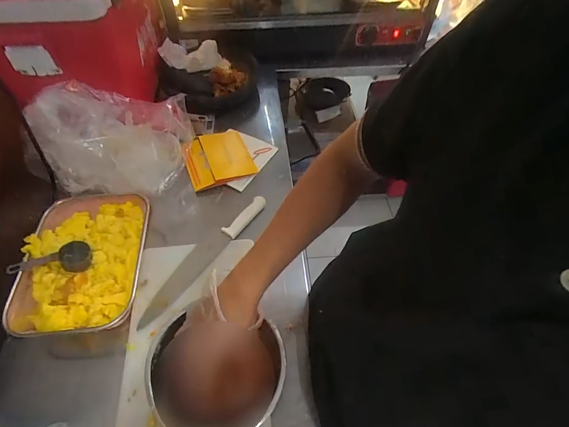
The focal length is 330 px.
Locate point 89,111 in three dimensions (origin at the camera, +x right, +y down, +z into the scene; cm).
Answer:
(-39.1, -20.5, 65.3)

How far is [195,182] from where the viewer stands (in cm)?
76.7

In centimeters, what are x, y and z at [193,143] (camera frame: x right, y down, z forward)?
(-22.7, -17.4, 81.9)

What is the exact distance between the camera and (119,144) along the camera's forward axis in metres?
0.65

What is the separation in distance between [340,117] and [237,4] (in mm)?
801

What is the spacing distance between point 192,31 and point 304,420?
1.02 meters

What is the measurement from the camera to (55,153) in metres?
0.64

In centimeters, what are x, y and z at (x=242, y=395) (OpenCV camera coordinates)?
(-6.5, 27.8, 50.6)

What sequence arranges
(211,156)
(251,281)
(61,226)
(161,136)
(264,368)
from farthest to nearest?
(211,156) > (161,136) > (61,226) > (264,368) > (251,281)

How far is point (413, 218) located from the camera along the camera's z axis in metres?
0.46

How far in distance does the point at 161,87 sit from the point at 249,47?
311 millimetres

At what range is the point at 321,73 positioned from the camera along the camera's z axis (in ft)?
3.83

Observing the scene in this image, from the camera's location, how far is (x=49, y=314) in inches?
20.89

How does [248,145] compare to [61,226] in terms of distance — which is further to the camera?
[248,145]

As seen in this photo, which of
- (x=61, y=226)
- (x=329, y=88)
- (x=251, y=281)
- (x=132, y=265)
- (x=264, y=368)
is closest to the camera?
(x=251, y=281)

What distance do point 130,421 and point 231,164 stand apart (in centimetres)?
53.8

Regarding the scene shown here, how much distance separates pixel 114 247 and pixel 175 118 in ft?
1.03

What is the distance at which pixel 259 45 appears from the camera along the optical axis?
1.06 metres

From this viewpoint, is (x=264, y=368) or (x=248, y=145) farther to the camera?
(x=248, y=145)

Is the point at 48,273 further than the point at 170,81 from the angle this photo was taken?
No

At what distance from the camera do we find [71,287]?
1.905 ft

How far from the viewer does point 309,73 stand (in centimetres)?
116.4

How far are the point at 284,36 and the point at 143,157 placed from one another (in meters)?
0.68
